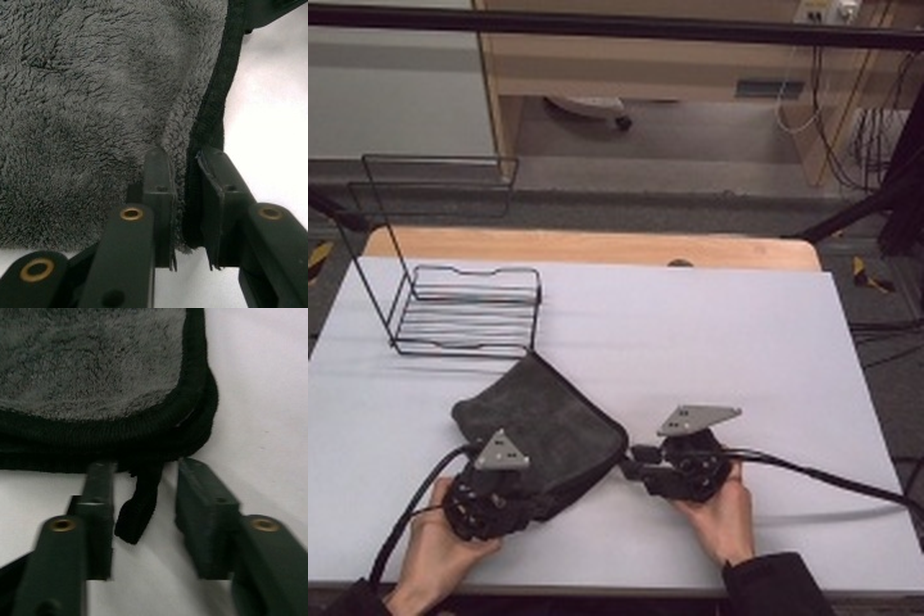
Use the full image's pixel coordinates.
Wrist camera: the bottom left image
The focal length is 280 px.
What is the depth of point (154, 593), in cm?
10.2
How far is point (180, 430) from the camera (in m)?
0.10
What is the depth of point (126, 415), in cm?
9.9
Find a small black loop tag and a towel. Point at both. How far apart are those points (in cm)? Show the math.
Small black loop tag: pixel (137, 512), depth ≈ 10.3 cm
Towel: pixel (75, 366), depth ≈ 14.0 cm
Offset across the image ≈ 7.3 cm
Depth offset = 14.0 − 10.3 = 3.7 cm
Straight-line distance = √(offset across the image² + depth offset²) = √(7.3² + 3.7²) = 8.2 cm
